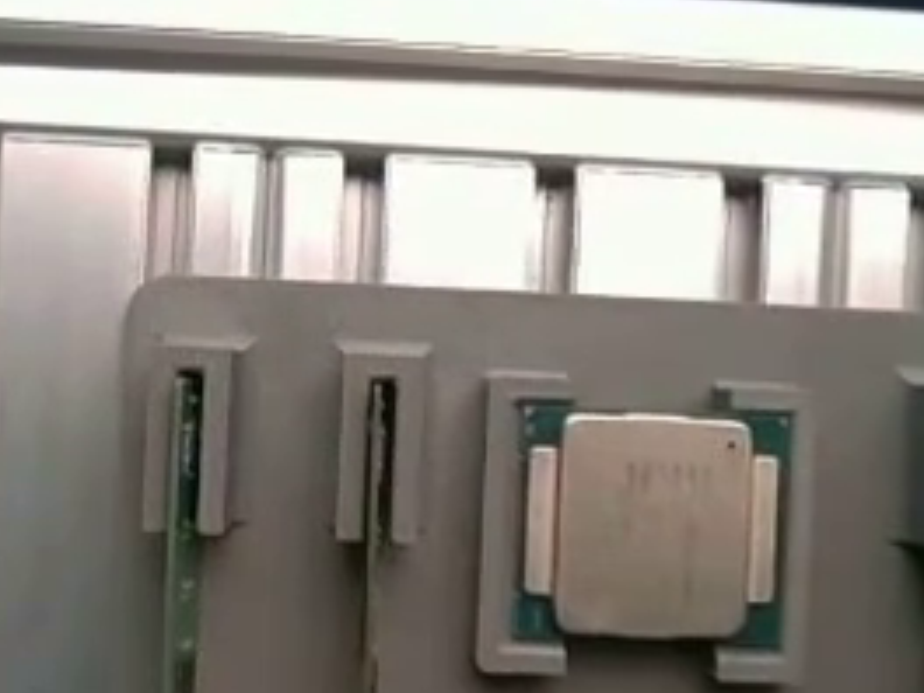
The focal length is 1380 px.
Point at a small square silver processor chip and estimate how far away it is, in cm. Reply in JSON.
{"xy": [652, 509], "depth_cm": 26.7}
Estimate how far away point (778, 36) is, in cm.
28.9
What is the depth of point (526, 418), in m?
0.271
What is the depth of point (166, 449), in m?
0.259
